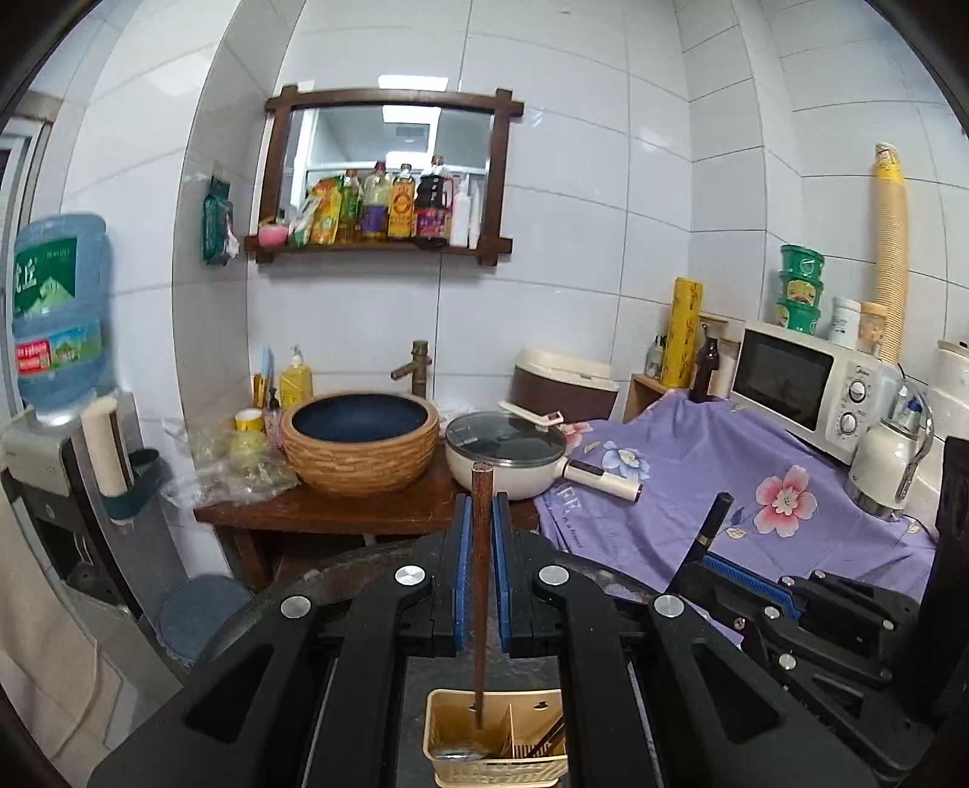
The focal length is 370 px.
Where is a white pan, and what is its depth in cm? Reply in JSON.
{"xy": [505, 461], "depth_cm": 75.6}
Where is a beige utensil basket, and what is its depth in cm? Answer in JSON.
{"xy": [533, 697], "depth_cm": 25.5}
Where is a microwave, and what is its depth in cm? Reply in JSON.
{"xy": [799, 388], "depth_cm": 66.5}
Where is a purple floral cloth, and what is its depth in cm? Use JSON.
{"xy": [727, 473], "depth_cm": 77.8}
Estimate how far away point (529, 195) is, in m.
0.995
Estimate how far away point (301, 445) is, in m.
0.701
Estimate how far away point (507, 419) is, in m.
0.936
